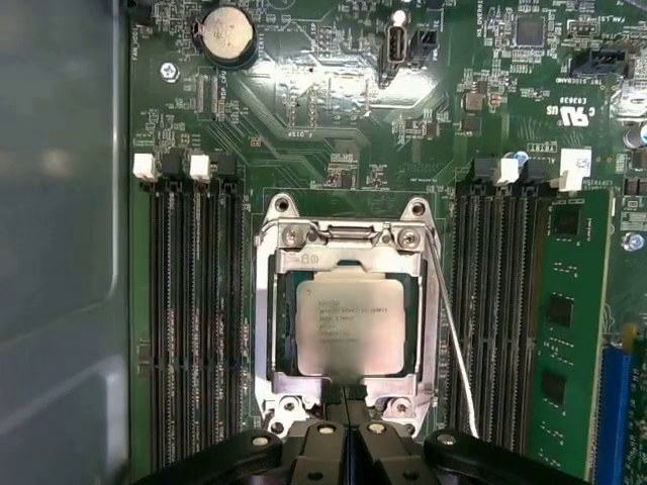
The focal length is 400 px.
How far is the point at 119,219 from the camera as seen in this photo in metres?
0.16

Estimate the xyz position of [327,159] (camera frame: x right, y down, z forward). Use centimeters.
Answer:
(0.2, -3.6, 16.4)

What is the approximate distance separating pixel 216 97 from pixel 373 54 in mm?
66

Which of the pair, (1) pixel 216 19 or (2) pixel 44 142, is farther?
(1) pixel 216 19

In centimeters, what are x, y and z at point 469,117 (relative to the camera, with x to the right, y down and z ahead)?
(6.1, -5.3, 16.3)

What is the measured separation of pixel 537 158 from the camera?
0.17 metres

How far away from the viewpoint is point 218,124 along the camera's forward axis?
16.2 cm

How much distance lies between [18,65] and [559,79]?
18.9 cm

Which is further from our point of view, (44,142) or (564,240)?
(564,240)

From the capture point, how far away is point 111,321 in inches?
6.13

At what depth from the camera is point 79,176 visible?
0.13 meters

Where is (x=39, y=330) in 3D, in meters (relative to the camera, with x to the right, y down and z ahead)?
(-0.082, 0.024, 0.116)

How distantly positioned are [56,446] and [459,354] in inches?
5.90

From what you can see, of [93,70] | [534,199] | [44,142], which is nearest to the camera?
[44,142]

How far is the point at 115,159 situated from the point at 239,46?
65mm

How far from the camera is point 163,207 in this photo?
16.0cm

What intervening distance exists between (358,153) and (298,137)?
25 mm

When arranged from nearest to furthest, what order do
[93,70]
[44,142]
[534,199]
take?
[44,142] → [93,70] → [534,199]

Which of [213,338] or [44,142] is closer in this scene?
[44,142]

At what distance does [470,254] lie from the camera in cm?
16.5

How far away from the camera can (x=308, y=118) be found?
0.16 meters

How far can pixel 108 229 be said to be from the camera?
15.4 centimetres

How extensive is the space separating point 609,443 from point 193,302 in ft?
0.60
